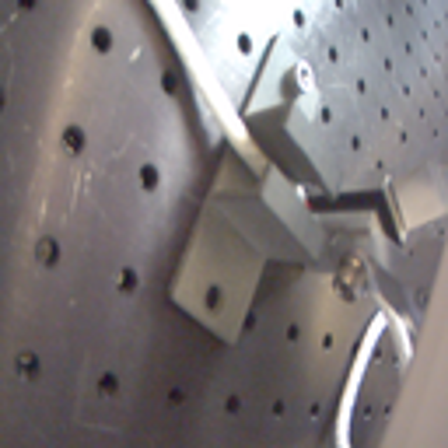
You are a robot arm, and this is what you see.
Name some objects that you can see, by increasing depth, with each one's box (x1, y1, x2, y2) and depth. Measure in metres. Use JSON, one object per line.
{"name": "gray metal bracket", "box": [245, 35, 343, 196], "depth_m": 0.110}
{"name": "white cable", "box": [147, 0, 266, 178], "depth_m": 0.115}
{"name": "gray metal bracket", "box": [172, 150, 326, 343], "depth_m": 0.117}
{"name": "metal screw", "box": [294, 60, 315, 94], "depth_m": 0.141}
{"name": "white cable", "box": [336, 312, 388, 448], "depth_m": 0.157}

